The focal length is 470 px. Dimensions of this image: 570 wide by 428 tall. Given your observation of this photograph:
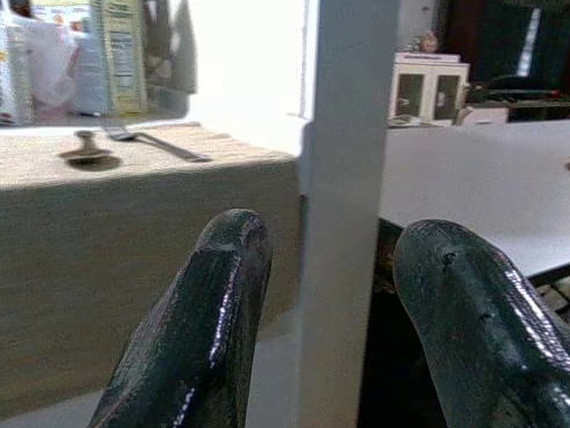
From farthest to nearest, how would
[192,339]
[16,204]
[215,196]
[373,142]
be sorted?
[373,142], [215,196], [16,204], [192,339]

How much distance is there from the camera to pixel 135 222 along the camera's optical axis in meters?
0.372

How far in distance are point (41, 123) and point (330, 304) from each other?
0.433m

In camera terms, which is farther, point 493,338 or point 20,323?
point 20,323

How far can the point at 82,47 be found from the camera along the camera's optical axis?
0.633 metres

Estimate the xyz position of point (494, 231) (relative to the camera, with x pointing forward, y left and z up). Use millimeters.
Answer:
(497, -225, -19)

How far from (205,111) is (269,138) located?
186 mm

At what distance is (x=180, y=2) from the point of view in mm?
684

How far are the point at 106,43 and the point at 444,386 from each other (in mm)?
667

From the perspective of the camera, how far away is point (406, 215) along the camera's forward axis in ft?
1.741

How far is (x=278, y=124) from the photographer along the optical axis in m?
0.469

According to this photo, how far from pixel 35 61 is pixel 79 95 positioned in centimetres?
7.6

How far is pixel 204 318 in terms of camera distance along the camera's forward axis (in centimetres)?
6.4

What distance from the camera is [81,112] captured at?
2.199 ft

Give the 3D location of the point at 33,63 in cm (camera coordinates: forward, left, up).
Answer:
(59.1, 31.7, 19.0)

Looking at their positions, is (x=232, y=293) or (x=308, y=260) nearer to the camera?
(x=232, y=293)

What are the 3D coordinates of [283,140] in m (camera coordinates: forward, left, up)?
(0.456, 0.001, 0.072)

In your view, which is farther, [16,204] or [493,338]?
[16,204]

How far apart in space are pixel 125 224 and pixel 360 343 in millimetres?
331

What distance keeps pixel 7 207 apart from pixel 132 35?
1.393 ft

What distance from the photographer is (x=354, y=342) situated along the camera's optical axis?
56.3 cm

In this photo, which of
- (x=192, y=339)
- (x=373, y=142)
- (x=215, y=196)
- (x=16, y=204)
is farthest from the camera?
(x=373, y=142)

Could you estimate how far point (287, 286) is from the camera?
477 mm
